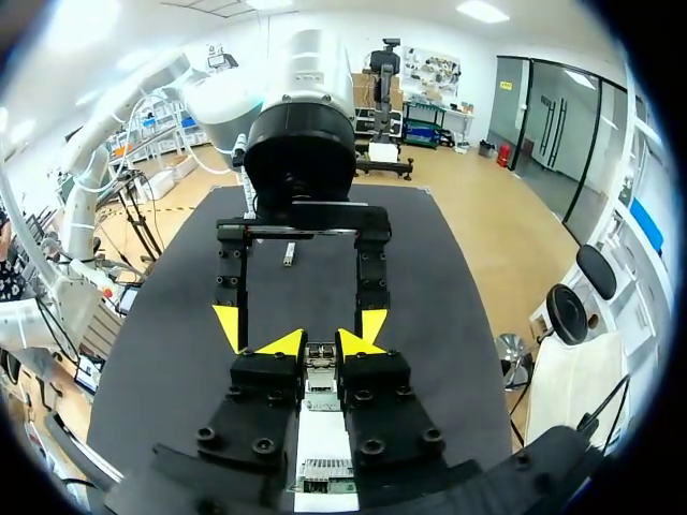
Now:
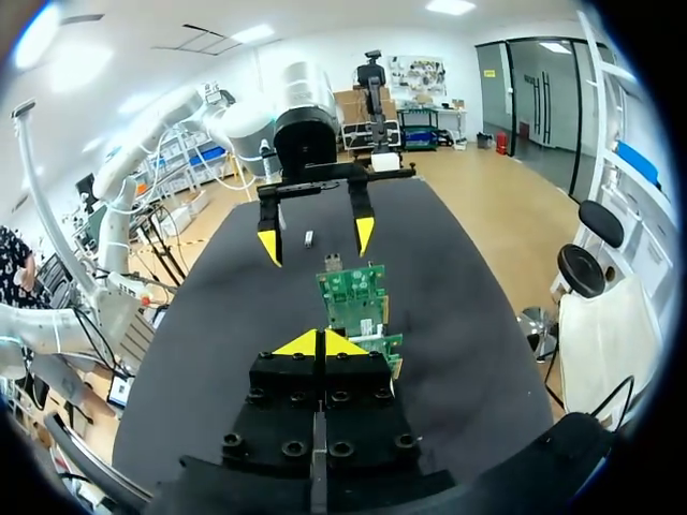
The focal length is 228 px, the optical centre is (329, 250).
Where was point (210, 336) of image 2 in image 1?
[170, 366]
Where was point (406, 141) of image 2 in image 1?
[407, 133]
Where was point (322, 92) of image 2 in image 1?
[339, 77]
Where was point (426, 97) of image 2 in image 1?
[436, 94]
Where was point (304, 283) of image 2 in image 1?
[278, 318]
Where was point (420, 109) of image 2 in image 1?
[427, 105]
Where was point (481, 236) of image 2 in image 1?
[469, 249]
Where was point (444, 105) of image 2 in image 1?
[453, 106]
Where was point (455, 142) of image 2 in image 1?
[457, 144]
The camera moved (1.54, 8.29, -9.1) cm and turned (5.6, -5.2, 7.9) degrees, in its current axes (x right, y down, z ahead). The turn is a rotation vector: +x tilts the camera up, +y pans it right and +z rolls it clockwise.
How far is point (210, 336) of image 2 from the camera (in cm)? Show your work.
In image 1: (170, 366)
Lens distortion: too large to triangulate
Estimated depth ≈ 34.4 cm
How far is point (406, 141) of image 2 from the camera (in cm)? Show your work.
In image 1: (407, 133)
Lens distortion: too large to triangulate
Estimated depth ≈ 321.1 cm
